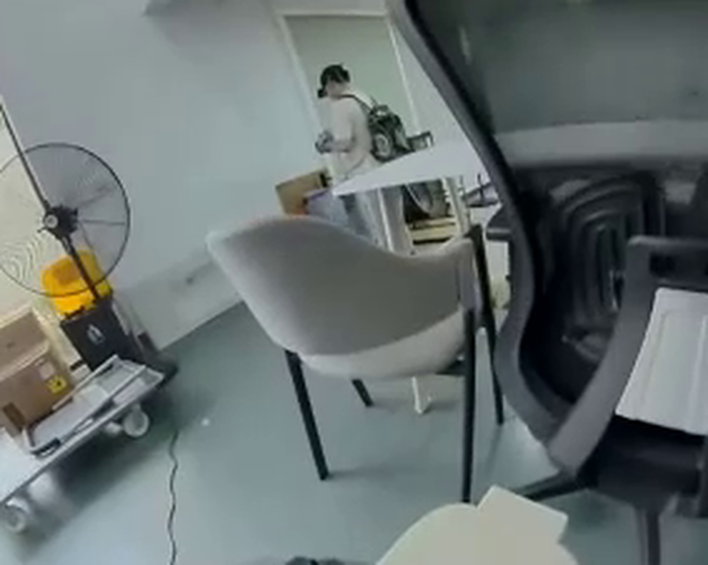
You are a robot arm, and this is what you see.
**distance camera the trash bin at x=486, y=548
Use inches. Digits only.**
14.1

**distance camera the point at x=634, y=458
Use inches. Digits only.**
15.1

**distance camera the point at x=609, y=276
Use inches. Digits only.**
16.5

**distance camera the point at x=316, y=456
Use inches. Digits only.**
39.1

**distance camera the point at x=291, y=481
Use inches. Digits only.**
40.4

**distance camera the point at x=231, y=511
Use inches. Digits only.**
37.7

